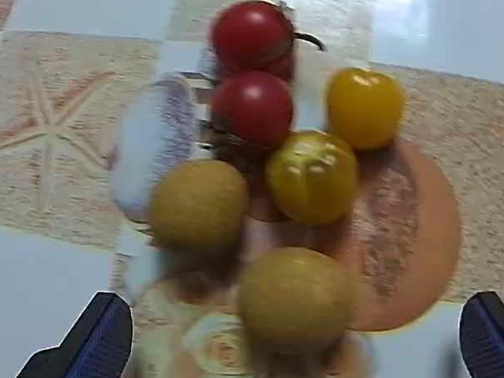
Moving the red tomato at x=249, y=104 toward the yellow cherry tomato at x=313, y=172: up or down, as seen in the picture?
down
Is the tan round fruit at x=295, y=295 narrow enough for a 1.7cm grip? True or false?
false
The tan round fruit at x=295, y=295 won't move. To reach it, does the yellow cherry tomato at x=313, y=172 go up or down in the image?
down
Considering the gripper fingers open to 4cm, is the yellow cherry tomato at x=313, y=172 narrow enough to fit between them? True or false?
true
